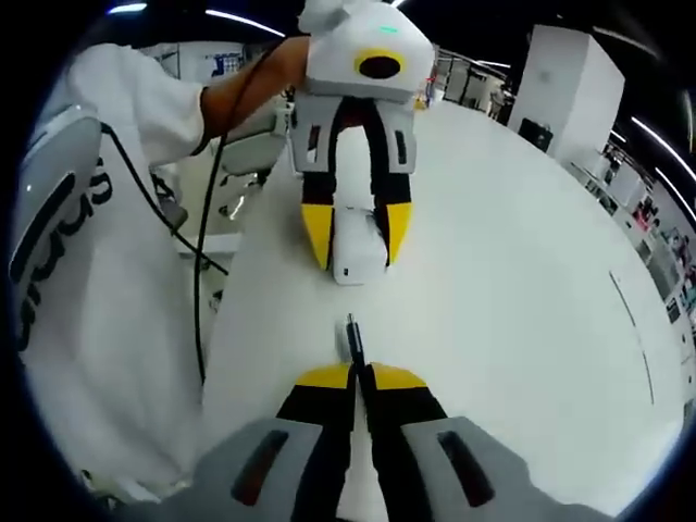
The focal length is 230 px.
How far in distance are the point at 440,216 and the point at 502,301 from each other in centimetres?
11.9

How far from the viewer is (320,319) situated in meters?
0.150

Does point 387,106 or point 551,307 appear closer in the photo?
point 387,106

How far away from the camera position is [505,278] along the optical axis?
0.194 m

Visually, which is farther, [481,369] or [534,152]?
[534,152]

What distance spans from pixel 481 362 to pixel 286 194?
0.252 meters

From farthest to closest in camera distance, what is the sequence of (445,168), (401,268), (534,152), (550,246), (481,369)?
1. (534,152)
2. (445,168)
3. (550,246)
4. (401,268)
5. (481,369)

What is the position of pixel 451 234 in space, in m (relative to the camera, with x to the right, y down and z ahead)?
(0.096, -0.032, 0.227)

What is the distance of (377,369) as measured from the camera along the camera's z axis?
0.104 metres

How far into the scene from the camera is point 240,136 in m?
1.057

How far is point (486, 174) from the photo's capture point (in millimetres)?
370

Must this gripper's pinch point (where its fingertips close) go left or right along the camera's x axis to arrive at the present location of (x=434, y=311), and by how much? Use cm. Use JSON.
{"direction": "right", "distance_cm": 4.4}

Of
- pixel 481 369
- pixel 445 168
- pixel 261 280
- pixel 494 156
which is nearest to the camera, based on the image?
pixel 481 369

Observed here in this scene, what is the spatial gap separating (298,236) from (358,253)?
7.8cm

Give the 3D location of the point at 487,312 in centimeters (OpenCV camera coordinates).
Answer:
(10.5, 3.9, 16.6)

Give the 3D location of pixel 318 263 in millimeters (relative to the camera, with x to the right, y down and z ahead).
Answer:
(-34, -1, 182)

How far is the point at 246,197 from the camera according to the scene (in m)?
1.474

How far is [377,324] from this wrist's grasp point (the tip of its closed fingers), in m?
0.029

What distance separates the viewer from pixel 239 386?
4.38 inches

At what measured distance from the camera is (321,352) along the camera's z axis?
135mm

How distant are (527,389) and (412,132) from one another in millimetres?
219

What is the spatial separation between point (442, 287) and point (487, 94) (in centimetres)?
724.0

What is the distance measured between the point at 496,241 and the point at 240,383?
277mm

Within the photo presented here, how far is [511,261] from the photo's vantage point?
0.696 ft

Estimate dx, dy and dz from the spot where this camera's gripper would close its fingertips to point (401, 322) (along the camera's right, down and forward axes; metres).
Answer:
(0.018, -0.015, 0.028)

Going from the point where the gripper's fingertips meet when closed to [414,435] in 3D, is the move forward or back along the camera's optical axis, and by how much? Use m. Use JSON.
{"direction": "back", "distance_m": 0.076}

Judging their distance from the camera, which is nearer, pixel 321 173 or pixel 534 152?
pixel 321 173
